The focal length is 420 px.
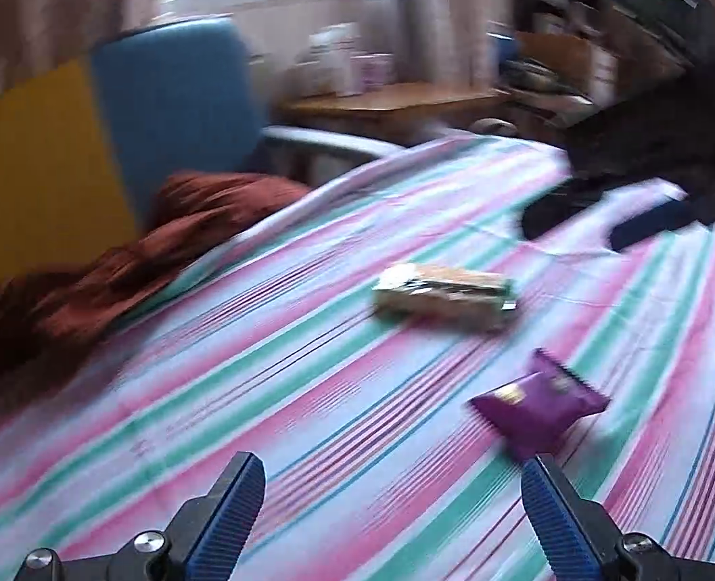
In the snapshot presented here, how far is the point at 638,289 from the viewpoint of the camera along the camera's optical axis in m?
0.309

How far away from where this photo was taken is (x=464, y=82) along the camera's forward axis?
144.8 centimetres

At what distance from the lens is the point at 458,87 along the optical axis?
134.6cm

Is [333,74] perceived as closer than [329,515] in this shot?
No

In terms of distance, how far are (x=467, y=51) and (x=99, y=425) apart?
166.8 centimetres

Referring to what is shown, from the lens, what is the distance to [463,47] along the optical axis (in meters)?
1.388

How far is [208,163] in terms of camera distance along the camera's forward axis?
903mm

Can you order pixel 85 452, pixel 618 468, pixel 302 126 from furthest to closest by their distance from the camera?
pixel 302 126 → pixel 85 452 → pixel 618 468

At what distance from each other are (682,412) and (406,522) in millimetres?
188

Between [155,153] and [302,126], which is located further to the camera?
[302,126]

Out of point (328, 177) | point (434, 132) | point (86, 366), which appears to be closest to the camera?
point (86, 366)

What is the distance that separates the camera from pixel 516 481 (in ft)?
0.608

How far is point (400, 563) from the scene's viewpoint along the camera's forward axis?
159 millimetres

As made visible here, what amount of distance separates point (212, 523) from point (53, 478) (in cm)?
23.8

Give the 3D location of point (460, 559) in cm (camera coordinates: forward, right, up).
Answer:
(15.5, 4.6, -12.1)

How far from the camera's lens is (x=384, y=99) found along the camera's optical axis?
1.099 metres

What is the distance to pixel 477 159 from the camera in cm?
62.0

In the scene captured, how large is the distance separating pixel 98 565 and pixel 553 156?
74.6cm

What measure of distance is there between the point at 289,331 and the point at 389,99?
0.977 meters

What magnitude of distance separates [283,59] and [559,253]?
1.233 metres

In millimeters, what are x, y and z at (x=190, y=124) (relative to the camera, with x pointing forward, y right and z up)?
(857, -388, 391)

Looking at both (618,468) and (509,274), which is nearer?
(618,468)

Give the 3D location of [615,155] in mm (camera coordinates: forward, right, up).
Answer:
(121, 89, 51)
